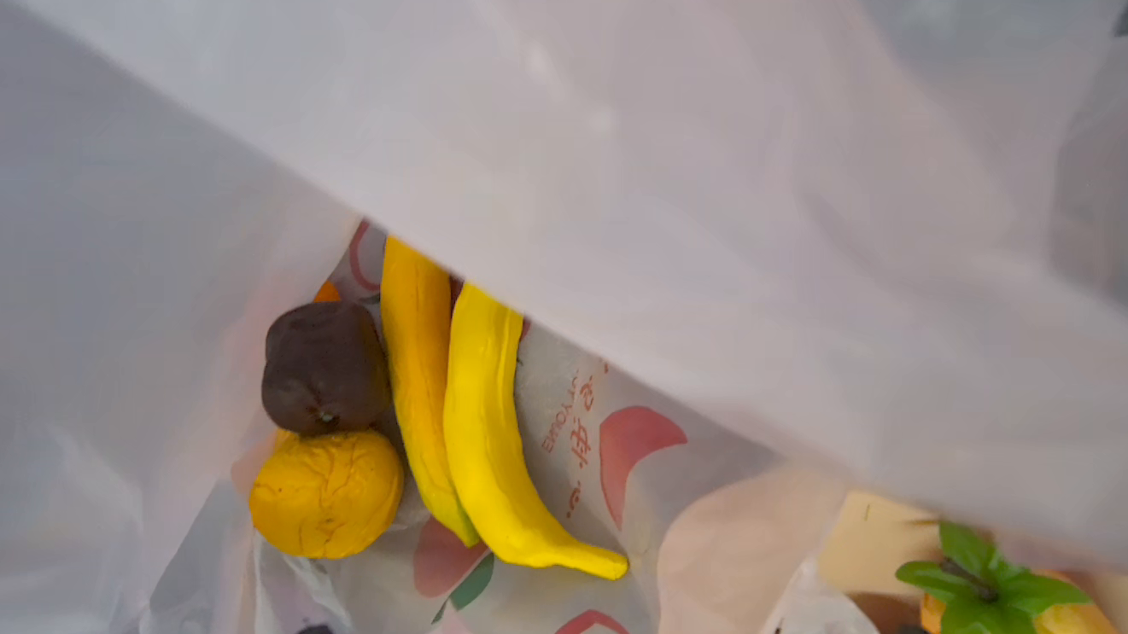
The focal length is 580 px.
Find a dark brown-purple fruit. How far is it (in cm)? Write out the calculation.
Pixel: (324, 387)
Opposite edges: (313, 303), (331, 432)
Size in the image = √((331 − 313)² + (432 − 303)²) = 130 px
True size ≈ 6.0 cm
Depth = focal length × true size / size in the image = 580 × 6.0 / 130 = 26.8 cm
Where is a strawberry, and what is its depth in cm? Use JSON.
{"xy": [1025, 630], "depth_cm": 16.4}
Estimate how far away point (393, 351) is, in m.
0.281
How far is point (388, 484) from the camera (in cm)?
28.4
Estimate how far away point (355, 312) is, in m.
0.286
